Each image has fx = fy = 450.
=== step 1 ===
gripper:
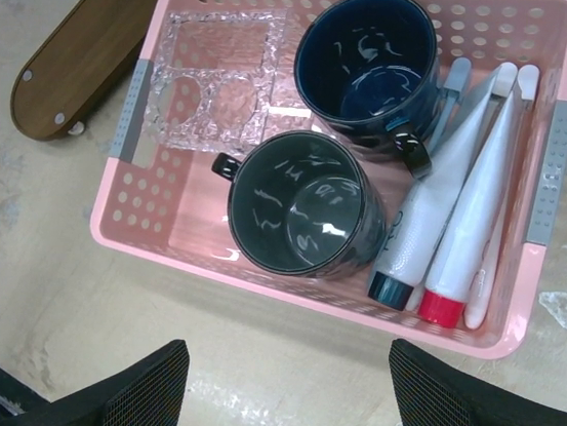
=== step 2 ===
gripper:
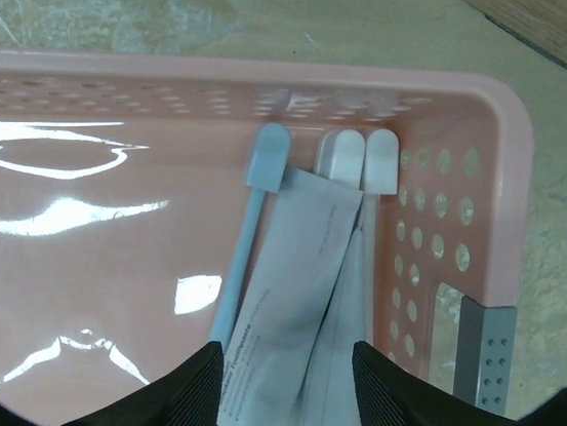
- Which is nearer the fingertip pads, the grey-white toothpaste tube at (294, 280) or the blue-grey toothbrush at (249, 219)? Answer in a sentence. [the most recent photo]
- Between the blue-grey toothbrush at (249, 219) and the grey-white toothpaste tube at (294, 280), the end-of-arm tool is nearest to the grey-white toothpaste tube.
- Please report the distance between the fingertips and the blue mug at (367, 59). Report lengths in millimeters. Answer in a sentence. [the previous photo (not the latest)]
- The gap from the gripper tips to the blue mug at (367, 59) is around 251 mm.
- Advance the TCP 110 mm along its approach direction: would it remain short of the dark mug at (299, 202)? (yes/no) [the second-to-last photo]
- Yes.
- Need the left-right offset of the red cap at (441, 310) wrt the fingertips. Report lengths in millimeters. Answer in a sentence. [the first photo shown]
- The side-to-side move that centers the gripper on the red cap at (441, 310) is 99 mm to the right.
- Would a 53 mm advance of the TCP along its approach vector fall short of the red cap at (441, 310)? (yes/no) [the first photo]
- Yes.
